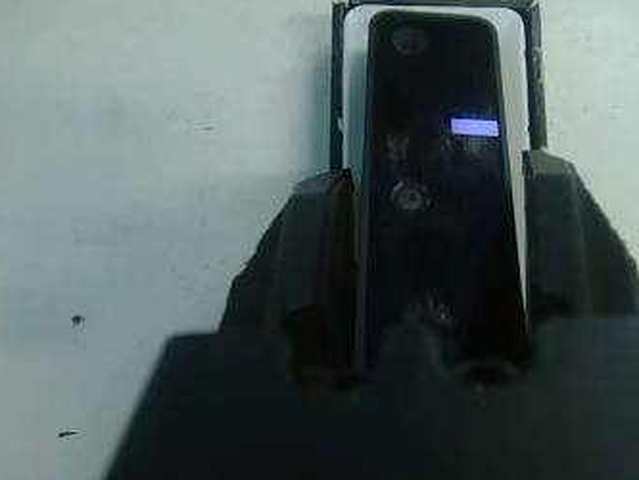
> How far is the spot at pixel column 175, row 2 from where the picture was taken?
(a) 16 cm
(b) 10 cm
a
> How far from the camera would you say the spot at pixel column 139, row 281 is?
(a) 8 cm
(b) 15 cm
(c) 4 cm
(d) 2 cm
b
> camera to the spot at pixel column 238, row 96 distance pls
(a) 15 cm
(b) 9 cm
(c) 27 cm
a
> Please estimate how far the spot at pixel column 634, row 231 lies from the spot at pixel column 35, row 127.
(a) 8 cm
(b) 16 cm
b
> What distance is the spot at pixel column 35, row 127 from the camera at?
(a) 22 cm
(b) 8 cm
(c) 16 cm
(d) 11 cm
c
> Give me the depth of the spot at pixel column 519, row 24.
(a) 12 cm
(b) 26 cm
a
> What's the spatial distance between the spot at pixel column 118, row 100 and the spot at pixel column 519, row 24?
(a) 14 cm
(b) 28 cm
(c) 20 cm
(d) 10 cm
d
